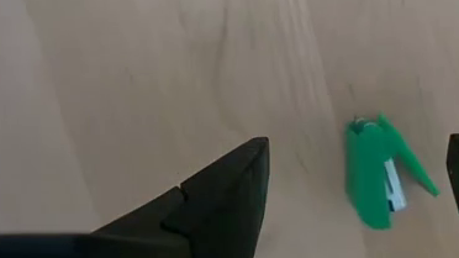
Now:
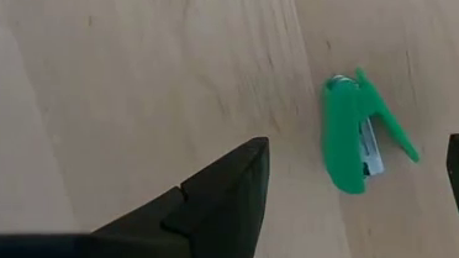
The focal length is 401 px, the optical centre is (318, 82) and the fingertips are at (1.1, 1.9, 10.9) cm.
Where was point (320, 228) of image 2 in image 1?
out of view
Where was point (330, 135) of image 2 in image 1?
[359, 176]
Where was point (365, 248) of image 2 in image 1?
out of view
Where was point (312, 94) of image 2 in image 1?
[337, 137]
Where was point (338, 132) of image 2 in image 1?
[364, 173]
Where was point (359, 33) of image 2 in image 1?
[378, 79]
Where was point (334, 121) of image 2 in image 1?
[363, 164]
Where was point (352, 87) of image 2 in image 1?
[376, 130]
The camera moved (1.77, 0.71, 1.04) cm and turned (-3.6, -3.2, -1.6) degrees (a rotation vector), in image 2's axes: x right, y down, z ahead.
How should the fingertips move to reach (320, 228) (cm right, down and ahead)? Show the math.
Same point in image 1: out of view, so can't triangulate
Estimated depth ≈ 15.3 cm
Right of the camera = (x − centre x) × depth ÷ focal length = (320 − 318) × 15.3 ÷ 401 = 0.1 cm
Down from the camera = (y − centre y) × depth ÷ focal length = (228 − 82) × 15.3 ÷ 401 = 5.6 cm
Offset = (right, down, depth) − fingertips = (0.1, 5.6, 15.3) − (1.1, 1.9, 10.9) = (-1.0, 3.7, 4.4) cm
Between the fingers? no
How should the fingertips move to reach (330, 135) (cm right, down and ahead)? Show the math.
Same point in image 1: (359, 176)
Lens distortion: small
With the camera's turn undone = (359, 176) rotated by (3.6, 3.2, 1.6) degrees = (379, 152)
Shift in x = 379 − 330 = 49 px
Pixels from centre = 379 − 318 = 61 px
Depth = (focal length × move right − pixels from centre × move ahead) ÷ shift = (401 × 1.77 − 61 × 1.04) ÷ 49 = (709.77 − 63.44) ÷ 49 = 646.33 ÷ 49 = 13.2 cm
Right of the camera = (x − centre x) × depth ÷ focal length = (330 − 318) × 13.2 ÷ 401 = 0.4 cm
Down from the camera = (y − centre y) × depth ÷ focal length = (135 − 82) × 13.2 ÷ 401 = 1.7 cm
Offset = (right, down, depth) − fingertips = (0.4, 1.7, 13.2) − (1.1, 1.9, 10.9) = (-0.7, -0.2, 2.3) cm
Between the fingers? no
